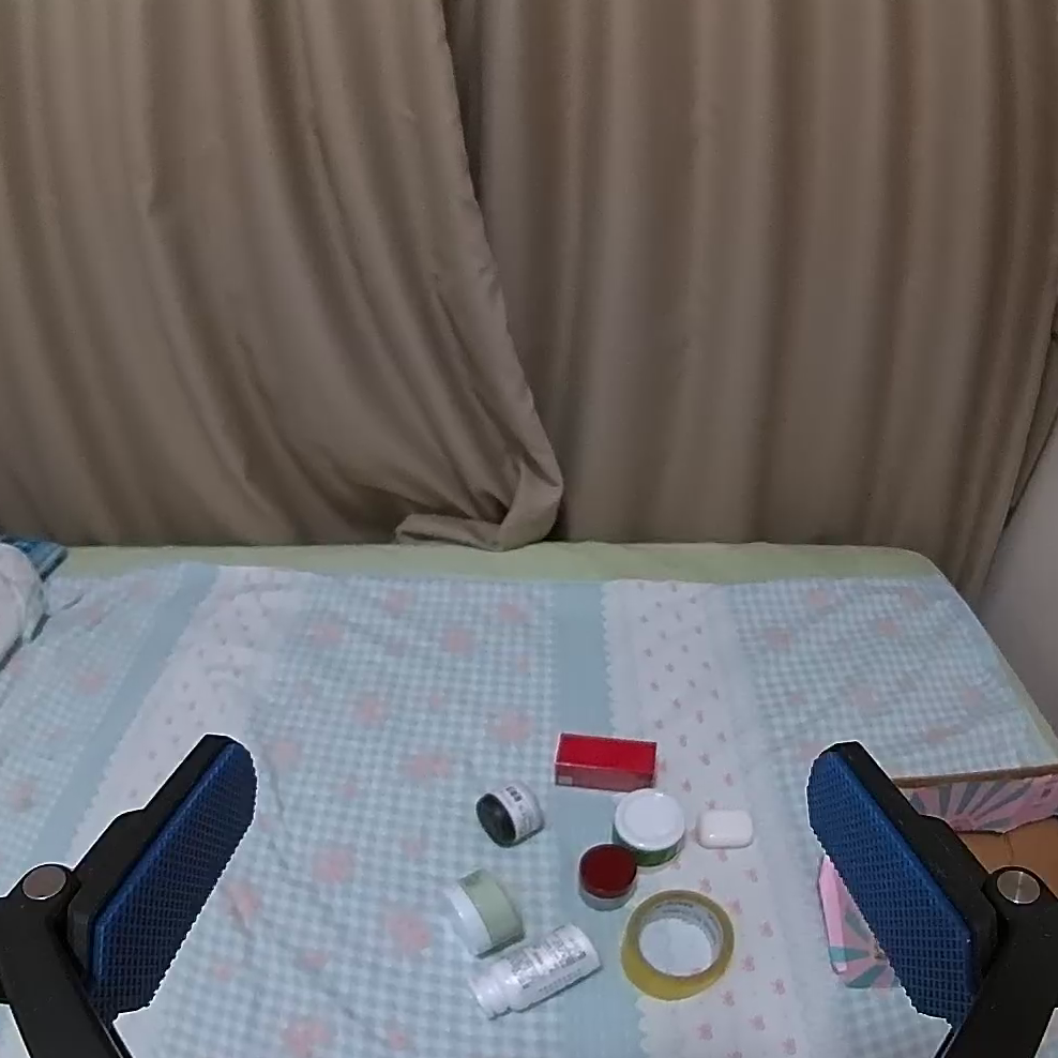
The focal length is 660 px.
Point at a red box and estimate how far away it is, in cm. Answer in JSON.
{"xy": [606, 761], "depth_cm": 64.6}
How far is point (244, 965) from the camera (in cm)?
46.9
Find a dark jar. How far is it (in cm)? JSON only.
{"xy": [511, 813], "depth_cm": 58.8}
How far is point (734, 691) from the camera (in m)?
0.76
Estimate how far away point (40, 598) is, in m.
0.88
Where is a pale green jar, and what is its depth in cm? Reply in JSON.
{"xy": [487, 909], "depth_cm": 49.5}
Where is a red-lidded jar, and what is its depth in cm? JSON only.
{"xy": [606, 874], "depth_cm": 53.9}
